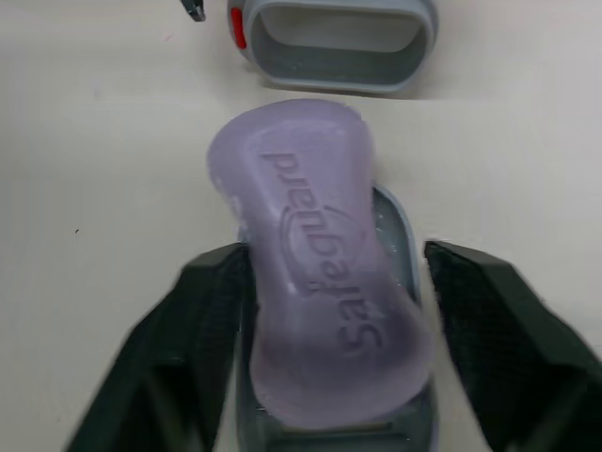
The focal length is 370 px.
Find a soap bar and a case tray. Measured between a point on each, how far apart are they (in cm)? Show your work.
Soap bar: pixel (311, 273), depth ≈ 8.5 cm
Case tray: pixel (402, 224), depth ≈ 11.2 cm
Difference in the image plane ≈ 3.0 cm
Depth difference = 11.2 - 8.5 = 2.7 cm
Straight-line distance = √(difference in the image plane² + depth difference²) = √(3.0² + 2.7²) = 4.0 cm
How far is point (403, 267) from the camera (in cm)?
10.7
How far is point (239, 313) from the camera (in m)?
0.089
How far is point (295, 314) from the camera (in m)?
0.084
